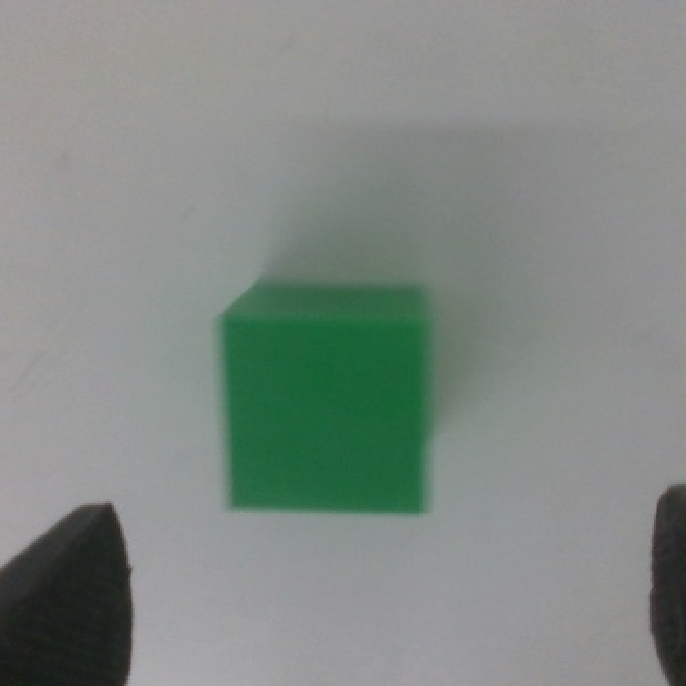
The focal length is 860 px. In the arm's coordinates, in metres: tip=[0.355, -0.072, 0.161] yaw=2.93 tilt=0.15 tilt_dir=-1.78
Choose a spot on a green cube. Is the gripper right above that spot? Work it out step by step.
Green cube: at (328, 399)
Going straight down, the gripper lands at: (387, 400)
Gap right in the picture ≈ -0.014 m
Gap up in the picture ≈ 0.001 m
Picture right, in the arm's axes = (cos(yaw), sin(yaw)) = (cos(2.93), sin(2.93)) = (-0.978, 0.210)
Picture up, in the arm's axes = (-sin(yaw), cos(yaw)) = (-0.210, -0.978)
Move = gap right × picture right + gap up × picture up = -0.014 × (-0.978, 0.210) + 0.001 × (-0.210, -0.978) = (0.013, -0.004) m
Target = tip + move = (0.355, -0.072) + (0.013, -0.004) = (0.368, -0.076) m
Length of the move = √(0.013² + (-0.004)²) = 0.014 m
Lined up (within 0.02 m)? 0.014 < 0.02, so yes
